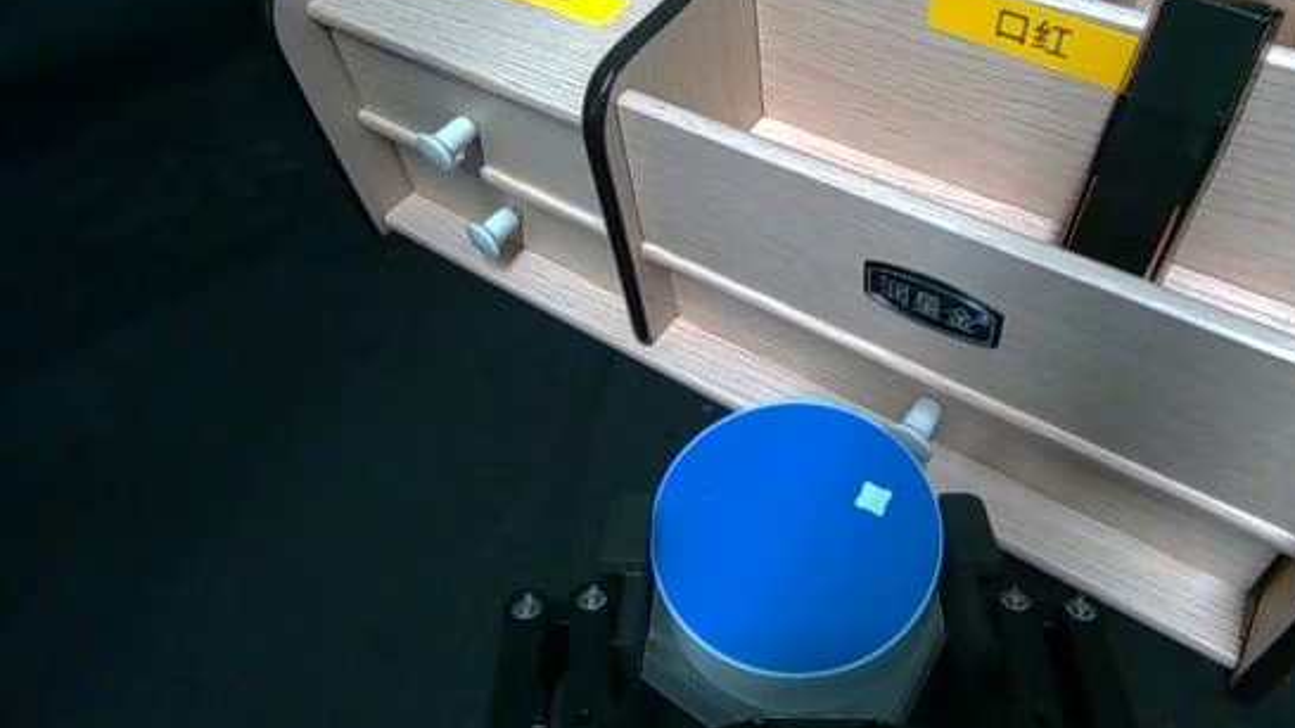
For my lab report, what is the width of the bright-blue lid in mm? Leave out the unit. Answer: 46
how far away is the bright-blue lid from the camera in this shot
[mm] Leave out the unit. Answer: 151
